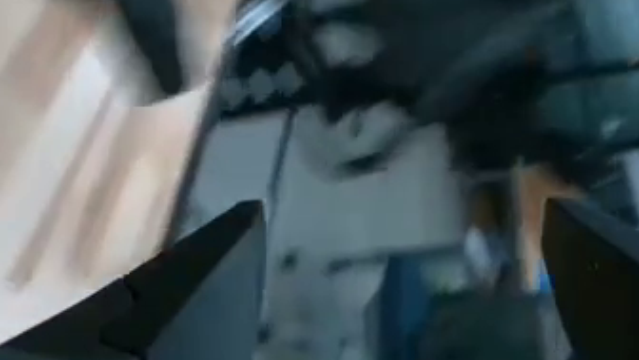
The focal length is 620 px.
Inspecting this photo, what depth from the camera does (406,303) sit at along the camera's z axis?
2688mm

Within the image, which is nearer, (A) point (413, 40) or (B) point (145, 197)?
(A) point (413, 40)

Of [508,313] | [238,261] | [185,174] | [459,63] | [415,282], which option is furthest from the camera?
[415,282]

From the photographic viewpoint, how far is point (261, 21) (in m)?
0.710

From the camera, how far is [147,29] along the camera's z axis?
0.612 feet

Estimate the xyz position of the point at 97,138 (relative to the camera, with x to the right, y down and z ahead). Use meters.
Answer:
(-0.160, -0.031, 0.451)

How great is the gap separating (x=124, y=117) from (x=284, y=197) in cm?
254.7

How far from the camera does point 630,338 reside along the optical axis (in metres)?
0.079

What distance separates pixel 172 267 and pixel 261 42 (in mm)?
789

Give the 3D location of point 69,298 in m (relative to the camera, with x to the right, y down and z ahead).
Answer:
(-0.159, 0.074, 0.408)

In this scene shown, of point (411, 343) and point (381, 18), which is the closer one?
point (381, 18)

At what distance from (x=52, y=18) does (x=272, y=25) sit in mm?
426

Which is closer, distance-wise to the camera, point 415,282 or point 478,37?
point 478,37

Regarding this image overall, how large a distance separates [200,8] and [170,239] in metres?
0.243

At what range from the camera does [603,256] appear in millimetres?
85

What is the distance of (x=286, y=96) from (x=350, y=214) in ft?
9.665

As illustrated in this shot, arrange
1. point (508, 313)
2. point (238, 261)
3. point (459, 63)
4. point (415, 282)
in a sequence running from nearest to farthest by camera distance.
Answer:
point (238, 261), point (459, 63), point (508, 313), point (415, 282)

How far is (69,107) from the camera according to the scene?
428 mm

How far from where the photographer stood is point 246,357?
0.094 meters

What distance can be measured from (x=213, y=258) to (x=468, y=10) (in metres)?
0.150

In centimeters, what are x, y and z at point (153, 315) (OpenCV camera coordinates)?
(-1.7, 1.4, 6.7)

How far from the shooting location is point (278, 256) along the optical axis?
9.476 feet

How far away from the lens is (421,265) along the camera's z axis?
9.545ft
